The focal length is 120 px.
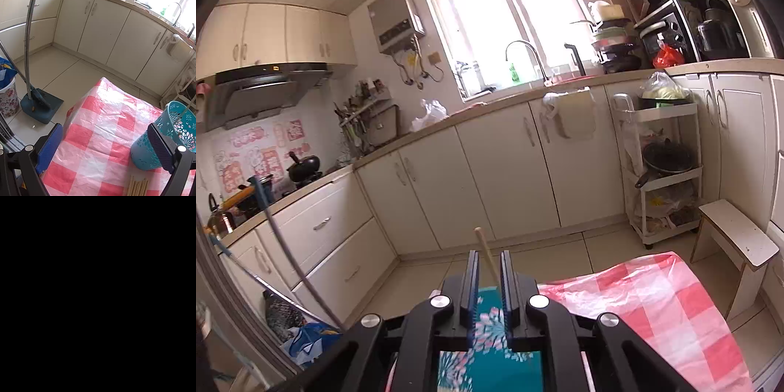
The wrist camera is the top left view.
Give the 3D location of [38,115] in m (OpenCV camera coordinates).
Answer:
(-0.363, 0.106, 0.635)

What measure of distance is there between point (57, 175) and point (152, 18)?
3.918ft

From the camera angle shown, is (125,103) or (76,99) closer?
(125,103)

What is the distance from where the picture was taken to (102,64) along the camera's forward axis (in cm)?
127.5

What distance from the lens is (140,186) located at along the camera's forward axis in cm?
21.3

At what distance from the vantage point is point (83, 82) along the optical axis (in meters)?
1.073

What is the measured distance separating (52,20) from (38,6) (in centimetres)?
31.2

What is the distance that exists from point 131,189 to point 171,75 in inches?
46.39

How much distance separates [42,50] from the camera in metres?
1.211

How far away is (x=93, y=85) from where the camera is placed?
3.603 ft

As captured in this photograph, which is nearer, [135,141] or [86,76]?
[135,141]

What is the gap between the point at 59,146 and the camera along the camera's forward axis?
0.750ft

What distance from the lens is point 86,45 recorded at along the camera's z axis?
1.183m

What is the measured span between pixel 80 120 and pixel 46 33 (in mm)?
1223

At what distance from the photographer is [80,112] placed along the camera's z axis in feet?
1.015

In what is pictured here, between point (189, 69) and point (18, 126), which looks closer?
point (18, 126)

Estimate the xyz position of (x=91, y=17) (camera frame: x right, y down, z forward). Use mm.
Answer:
(-72, -801, 958)

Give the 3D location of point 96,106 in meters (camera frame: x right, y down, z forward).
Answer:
(-0.004, 0.024, 0.338)

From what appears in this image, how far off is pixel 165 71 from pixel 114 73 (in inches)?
22.38

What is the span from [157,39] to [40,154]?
1.163 m

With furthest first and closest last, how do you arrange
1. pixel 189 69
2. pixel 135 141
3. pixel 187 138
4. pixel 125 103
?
pixel 189 69, pixel 125 103, pixel 135 141, pixel 187 138

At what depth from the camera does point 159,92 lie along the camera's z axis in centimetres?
122.1

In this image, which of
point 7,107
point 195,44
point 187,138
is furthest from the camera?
point 195,44
